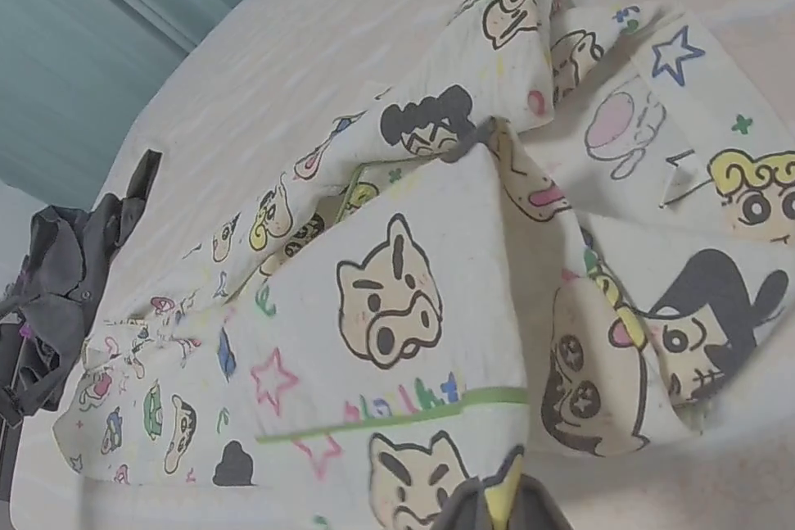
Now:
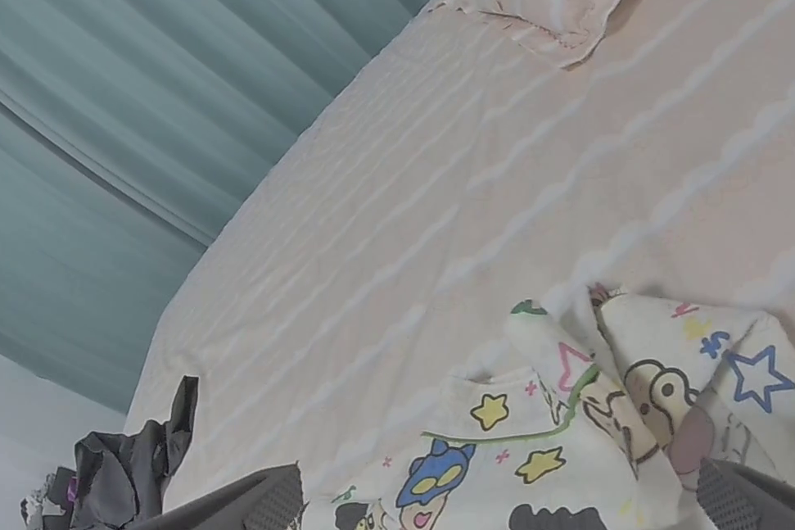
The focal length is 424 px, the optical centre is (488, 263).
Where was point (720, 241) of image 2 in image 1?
out of view
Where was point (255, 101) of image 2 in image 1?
out of view
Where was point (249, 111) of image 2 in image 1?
out of view
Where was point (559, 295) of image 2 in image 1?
hidden
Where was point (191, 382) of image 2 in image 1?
[153, 157]
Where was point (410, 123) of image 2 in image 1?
out of view
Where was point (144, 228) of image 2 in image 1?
[129, 30]
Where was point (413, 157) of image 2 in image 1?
out of view
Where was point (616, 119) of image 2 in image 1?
out of view
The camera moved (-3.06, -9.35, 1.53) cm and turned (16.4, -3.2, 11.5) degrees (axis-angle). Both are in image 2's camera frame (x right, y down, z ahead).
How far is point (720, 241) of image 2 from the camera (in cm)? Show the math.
Match in image 1: out of view, so can't triangulate
Depth ≈ 20.0 cm
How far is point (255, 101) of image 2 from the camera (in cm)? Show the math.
Match in image 1: out of view, so can't triangulate
Depth ≈ 134.6 cm
